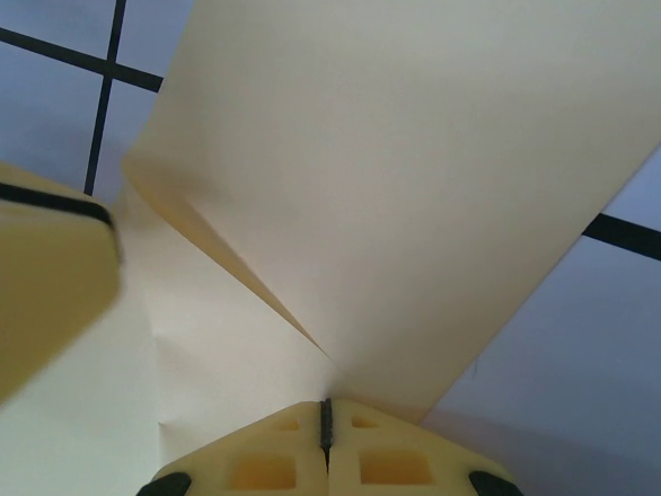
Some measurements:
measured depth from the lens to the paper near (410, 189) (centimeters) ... 8.3
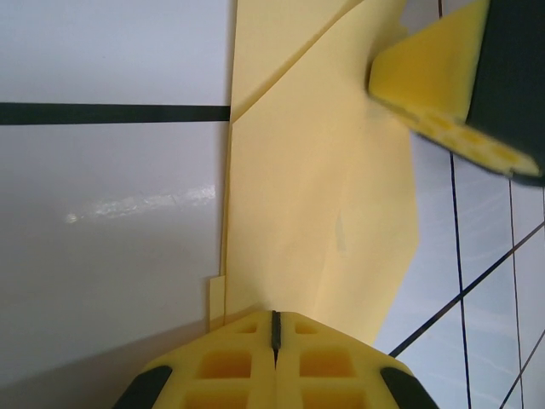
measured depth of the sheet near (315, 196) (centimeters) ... 10.8
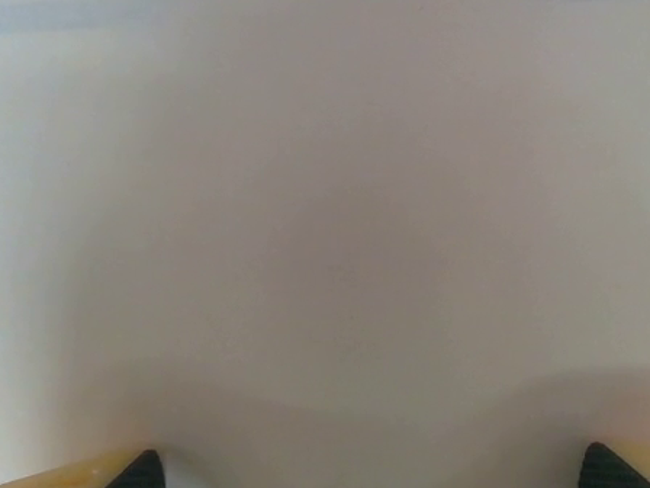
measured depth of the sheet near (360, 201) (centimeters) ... 8.7
